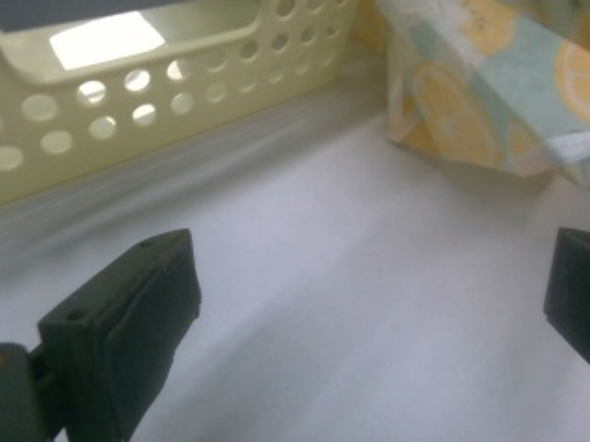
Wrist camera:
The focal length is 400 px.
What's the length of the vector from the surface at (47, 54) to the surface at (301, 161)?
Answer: 13.0 cm
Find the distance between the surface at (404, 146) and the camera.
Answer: 19.8 cm
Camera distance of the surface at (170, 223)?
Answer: 15.8 cm
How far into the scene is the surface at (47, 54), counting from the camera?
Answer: 19.7 cm
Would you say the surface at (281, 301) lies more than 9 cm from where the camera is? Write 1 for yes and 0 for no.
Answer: 1
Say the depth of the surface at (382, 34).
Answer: 22.9 cm
